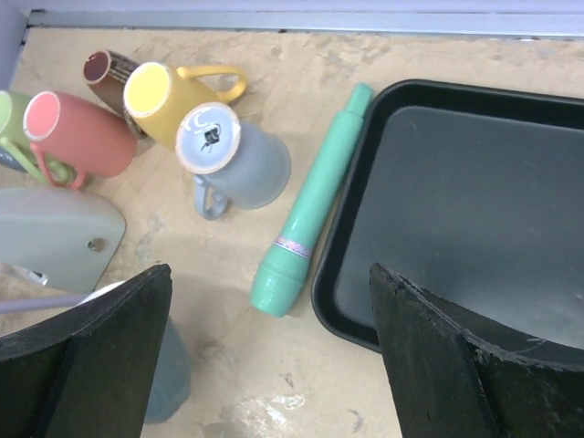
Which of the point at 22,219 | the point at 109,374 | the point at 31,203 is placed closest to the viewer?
the point at 109,374

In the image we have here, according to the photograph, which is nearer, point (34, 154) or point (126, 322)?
point (126, 322)

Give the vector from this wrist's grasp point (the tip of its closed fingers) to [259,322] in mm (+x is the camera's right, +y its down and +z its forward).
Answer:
(-23, 76, 248)

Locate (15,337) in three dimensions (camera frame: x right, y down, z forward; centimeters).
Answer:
(-5.7, 2.5, 7.8)

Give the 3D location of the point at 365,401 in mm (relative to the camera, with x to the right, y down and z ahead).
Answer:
(65, 161, 351)

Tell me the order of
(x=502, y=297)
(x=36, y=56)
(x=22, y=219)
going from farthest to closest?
(x=36, y=56) > (x=22, y=219) > (x=502, y=297)

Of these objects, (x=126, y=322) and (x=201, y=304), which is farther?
(x=201, y=304)

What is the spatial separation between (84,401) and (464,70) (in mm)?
399

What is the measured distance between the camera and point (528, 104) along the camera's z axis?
33.5 centimetres

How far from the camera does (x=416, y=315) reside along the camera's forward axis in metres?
0.101

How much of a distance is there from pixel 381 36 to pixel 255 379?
36.7 centimetres

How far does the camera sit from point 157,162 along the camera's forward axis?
1.557 feet

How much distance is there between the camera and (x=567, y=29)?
14.06 inches

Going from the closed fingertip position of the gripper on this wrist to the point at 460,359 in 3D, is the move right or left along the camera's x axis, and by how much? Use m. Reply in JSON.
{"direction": "right", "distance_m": 0.043}

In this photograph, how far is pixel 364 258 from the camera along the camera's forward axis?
37.2cm

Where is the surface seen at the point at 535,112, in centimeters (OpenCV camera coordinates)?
(20.2, -8.8, 33.9)

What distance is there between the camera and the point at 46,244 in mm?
388

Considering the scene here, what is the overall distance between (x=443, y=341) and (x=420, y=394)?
22 millimetres

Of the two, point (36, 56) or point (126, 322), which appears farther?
point (36, 56)

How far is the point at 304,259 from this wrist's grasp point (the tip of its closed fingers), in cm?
21.4

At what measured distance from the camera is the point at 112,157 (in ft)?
1.526

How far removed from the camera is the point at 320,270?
0.362 metres

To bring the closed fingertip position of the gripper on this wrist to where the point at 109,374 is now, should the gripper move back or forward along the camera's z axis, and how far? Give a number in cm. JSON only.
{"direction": "back", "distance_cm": 5.6}

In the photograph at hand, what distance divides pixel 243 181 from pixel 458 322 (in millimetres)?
293

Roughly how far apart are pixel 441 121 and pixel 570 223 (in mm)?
134

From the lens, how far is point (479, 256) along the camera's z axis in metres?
0.341

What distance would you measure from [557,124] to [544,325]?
0.165 m
